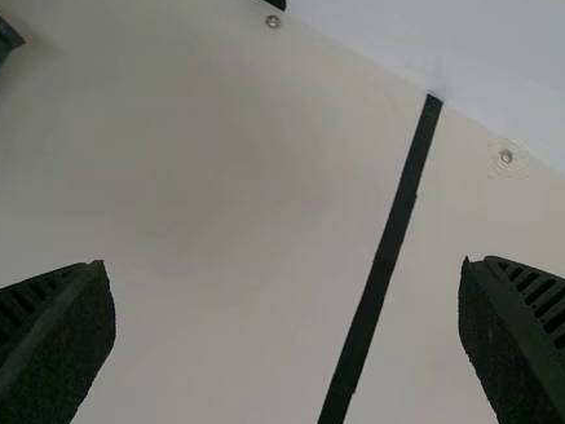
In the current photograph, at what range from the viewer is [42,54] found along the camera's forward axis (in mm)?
395

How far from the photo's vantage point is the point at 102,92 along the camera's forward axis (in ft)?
1.301

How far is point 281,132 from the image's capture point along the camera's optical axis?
426 mm

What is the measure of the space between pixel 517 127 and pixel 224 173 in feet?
0.956

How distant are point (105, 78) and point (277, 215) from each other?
0.547ft

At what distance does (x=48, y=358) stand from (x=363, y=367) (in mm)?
306

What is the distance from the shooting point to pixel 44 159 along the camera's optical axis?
0.363 m

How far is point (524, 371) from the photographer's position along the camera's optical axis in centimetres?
7.7

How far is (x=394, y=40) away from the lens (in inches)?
18.08

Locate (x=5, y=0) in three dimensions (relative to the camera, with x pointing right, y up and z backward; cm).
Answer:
(-20.6, 15.8, -40.4)

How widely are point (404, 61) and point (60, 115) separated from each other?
0.972 feet

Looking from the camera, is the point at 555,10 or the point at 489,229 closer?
the point at 555,10

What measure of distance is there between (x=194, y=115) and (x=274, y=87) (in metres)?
0.077

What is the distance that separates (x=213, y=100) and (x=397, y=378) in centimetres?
26.1

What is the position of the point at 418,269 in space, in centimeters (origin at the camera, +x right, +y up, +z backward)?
(11.2, -4.7, -40.9)

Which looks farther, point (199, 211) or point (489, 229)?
point (489, 229)

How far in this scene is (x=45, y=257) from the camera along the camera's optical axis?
0.337 m

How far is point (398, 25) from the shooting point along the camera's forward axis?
1.462ft

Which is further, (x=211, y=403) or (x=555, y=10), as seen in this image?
(x=555, y=10)

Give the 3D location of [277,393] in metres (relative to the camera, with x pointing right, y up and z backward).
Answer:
(-0.003, -0.123, -0.339)

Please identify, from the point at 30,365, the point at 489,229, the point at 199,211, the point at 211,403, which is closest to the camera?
the point at 30,365

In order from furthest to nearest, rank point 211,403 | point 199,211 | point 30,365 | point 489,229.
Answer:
point 489,229 → point 199,211 → point 211,403 → point 30,365

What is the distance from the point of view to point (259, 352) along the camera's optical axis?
0.348 m
